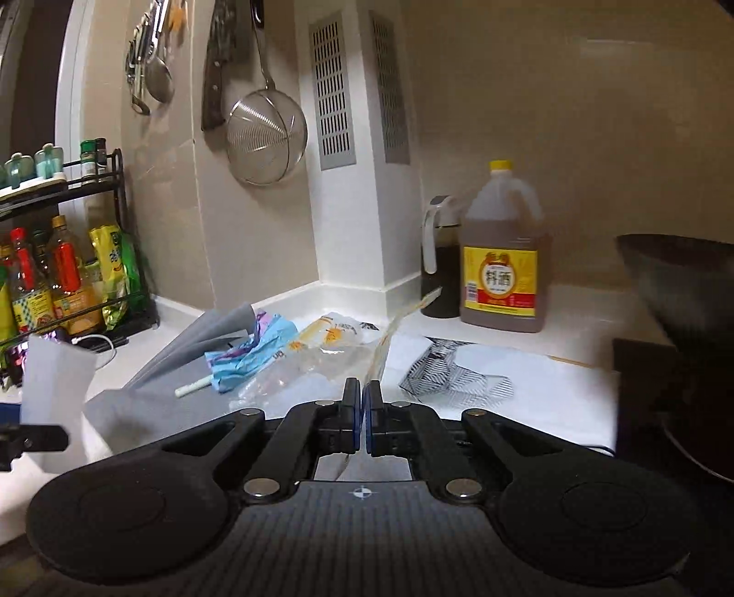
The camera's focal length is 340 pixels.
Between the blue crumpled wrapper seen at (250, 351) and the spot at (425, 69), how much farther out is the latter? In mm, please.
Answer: 123
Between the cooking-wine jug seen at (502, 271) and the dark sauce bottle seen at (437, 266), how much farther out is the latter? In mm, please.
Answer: 70
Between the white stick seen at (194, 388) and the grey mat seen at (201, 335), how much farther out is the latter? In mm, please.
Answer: 68
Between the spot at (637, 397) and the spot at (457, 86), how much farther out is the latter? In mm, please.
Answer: 247
